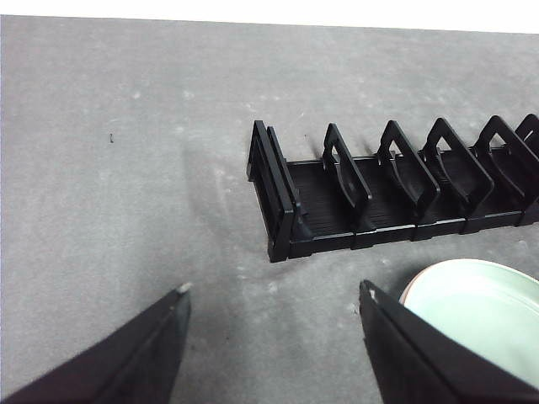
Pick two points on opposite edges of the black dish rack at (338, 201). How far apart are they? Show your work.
True size ≈ 13.0 cm
Edge pixels: (392, 120), (394, 241)
Size in pixels = sqrt((394 - 392)^2 + (241 - 120)^2) = 121 px
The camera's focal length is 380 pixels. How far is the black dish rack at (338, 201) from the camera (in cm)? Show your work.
Depth = focal length * true size / size in pixels = 380 * 13.0 / 121 = 40.8 cm
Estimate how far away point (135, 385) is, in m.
0.085
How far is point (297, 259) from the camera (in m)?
0.374
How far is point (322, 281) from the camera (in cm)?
36.4
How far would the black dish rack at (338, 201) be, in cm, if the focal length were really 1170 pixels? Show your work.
Depth = focal length * true size / size in pixels = 1170 * 13.0 / 121 = 125.7 cm
